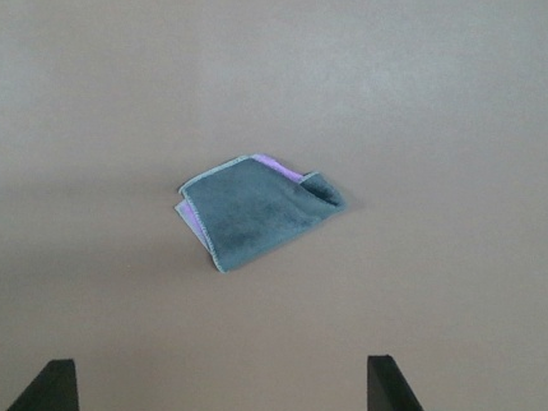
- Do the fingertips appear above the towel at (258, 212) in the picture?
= No.
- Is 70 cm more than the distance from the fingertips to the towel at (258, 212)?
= Yes.
